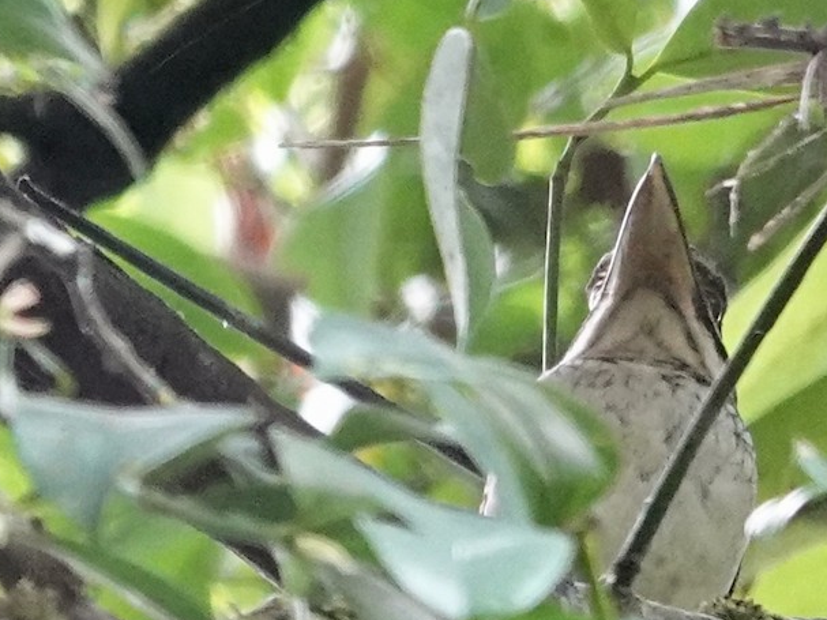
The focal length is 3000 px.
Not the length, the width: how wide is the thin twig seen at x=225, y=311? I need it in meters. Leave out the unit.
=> 0.004
